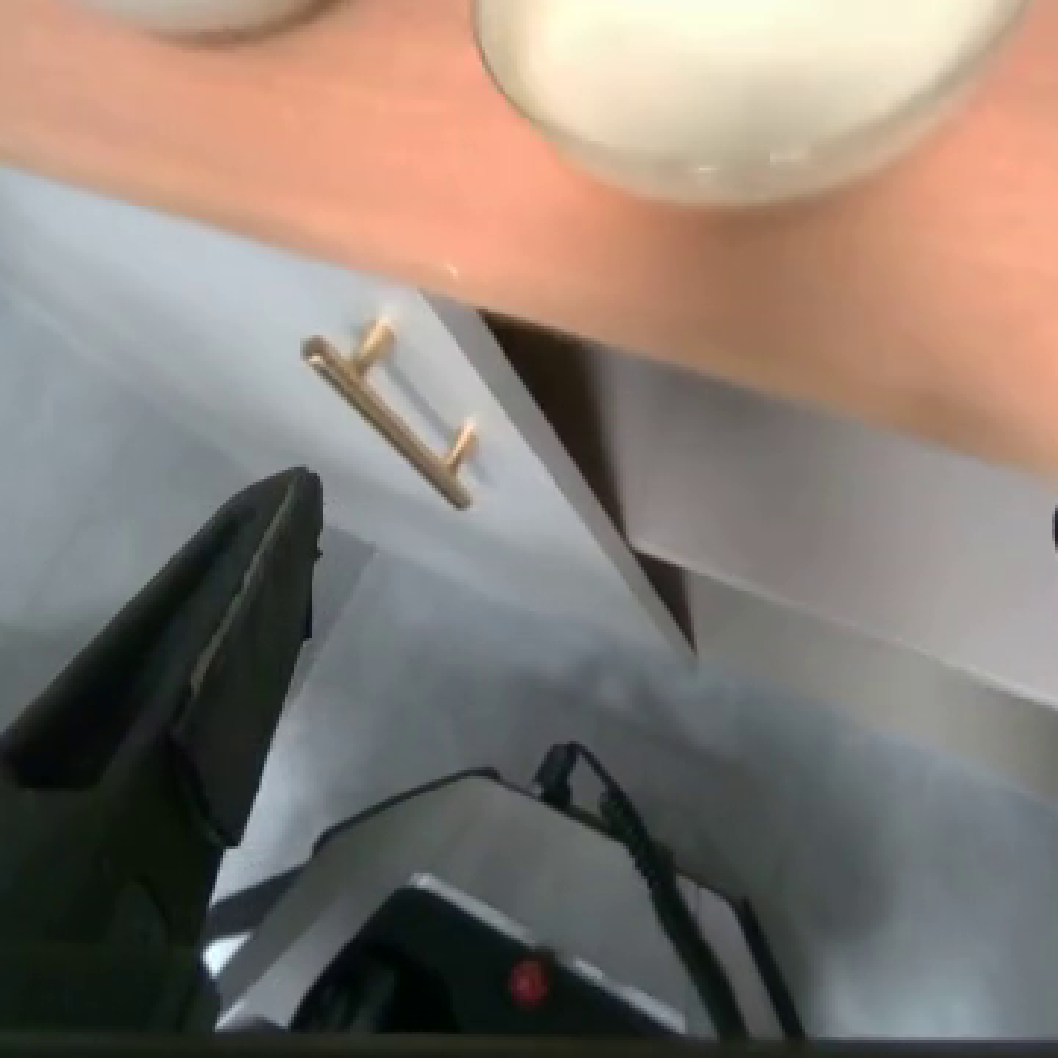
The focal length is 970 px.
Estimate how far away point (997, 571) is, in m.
0.575
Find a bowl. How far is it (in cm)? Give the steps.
Pixel: (709, 101)
Endpoints: (509, 102), (959, 102)
Apparent size = 959 − 509 = 450 px
Physical size ≈ 11.6 cm
Distance from the camera = focal length × physical size ÷ apparent size = 970 × 11.6 ÷ 450 = 25.0 cm
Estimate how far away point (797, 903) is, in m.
0.889
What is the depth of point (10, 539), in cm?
68.1
